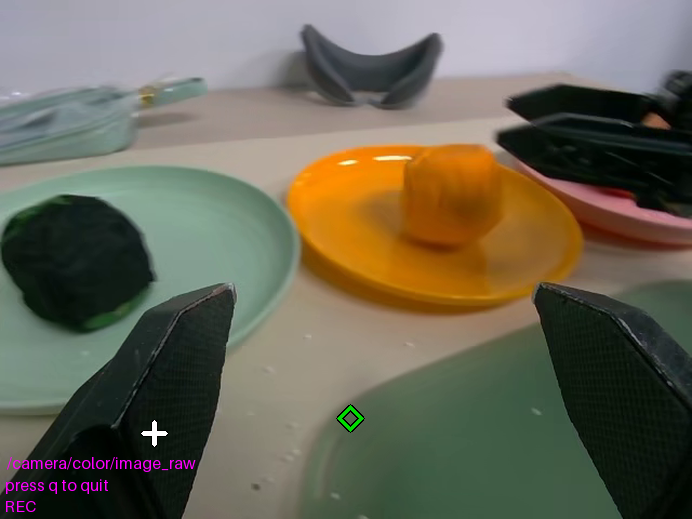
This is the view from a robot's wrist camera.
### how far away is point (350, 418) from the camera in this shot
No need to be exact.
7 inches

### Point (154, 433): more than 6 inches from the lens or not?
no

